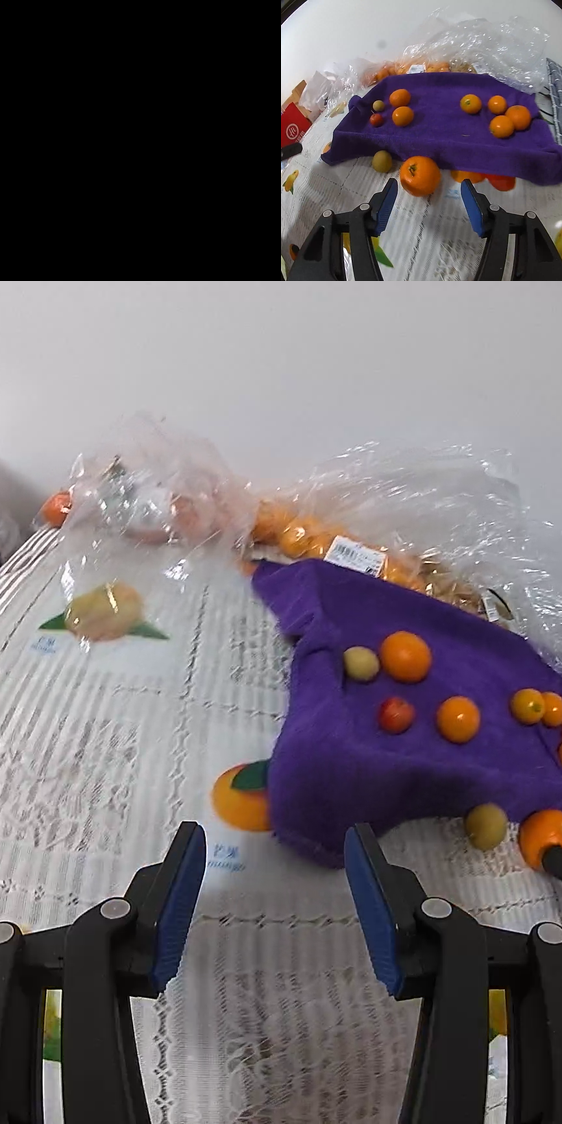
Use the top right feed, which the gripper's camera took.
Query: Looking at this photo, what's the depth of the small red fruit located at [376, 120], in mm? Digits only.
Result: 212
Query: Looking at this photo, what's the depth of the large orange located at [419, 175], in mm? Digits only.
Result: 121
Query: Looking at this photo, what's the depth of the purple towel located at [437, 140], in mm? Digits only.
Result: 139
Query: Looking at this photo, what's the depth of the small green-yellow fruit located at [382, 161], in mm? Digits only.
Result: 155
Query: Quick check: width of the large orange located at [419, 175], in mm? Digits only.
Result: 42
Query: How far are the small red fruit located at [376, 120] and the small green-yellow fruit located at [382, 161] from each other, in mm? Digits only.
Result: 92
